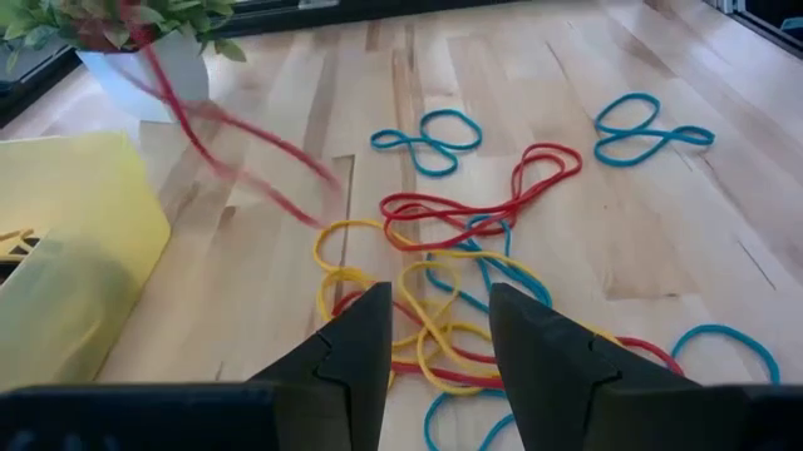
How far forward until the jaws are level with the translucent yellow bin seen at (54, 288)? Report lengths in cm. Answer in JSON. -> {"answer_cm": 5.6}
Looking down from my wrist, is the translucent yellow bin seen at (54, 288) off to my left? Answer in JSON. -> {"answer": true}
